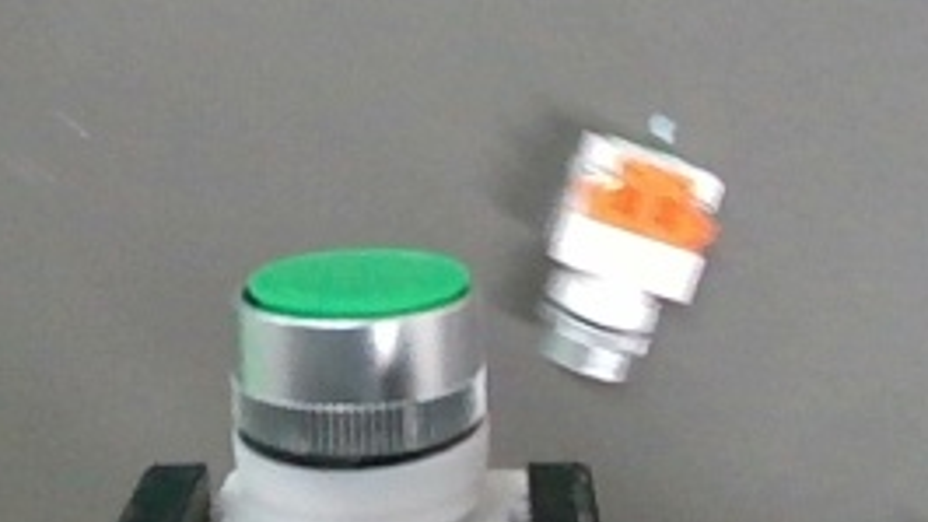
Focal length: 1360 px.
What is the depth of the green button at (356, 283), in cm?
15.1
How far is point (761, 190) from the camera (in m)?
0.396
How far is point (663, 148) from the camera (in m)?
0.395
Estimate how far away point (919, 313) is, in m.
0.400
